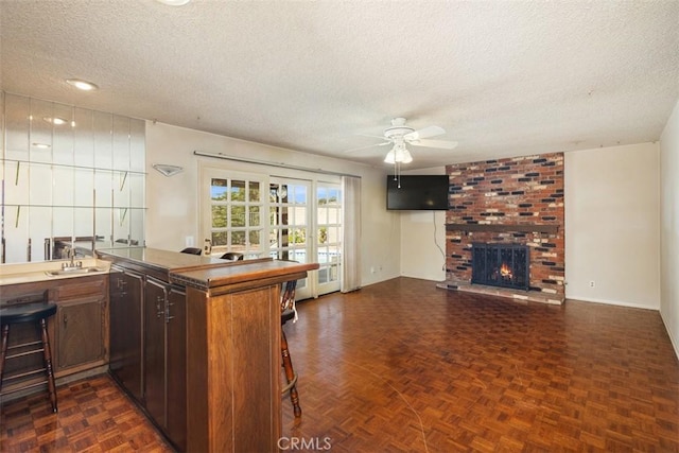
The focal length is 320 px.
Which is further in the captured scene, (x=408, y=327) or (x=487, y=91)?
(x=408, y=327)

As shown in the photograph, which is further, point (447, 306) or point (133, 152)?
point (447, 306)

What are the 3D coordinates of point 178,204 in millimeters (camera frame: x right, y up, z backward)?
(-1823, 253, -3633)

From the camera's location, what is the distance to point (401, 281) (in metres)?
6.65

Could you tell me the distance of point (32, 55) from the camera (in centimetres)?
204

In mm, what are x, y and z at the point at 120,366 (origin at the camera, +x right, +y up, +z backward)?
(-1674, -1070, -2447)

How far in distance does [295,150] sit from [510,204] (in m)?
3.88

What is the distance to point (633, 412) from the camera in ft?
7.07

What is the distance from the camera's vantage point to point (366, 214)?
6.29 m

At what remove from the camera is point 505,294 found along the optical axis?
17.7 feet

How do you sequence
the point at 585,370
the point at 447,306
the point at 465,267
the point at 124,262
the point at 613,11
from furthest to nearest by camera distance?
the point at 465,267 > the point at 447,306 > the point at 585,370 > the point at 124,262 > the point at 613,11

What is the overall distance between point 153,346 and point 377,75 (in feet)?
7.62

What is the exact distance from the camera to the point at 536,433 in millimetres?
1949

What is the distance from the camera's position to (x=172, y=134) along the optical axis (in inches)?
141

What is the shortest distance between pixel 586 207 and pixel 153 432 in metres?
6.10

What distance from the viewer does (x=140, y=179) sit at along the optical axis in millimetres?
3354

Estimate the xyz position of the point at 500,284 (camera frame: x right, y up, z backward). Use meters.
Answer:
(2.88, -1.05, -5.74)

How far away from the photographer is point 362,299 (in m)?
5.23

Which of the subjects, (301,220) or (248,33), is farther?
(301,220)

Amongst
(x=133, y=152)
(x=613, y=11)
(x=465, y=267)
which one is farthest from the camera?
(x=465, y=267)

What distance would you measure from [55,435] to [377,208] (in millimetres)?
5504

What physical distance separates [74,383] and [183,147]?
244cm

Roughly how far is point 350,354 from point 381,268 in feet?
12.1
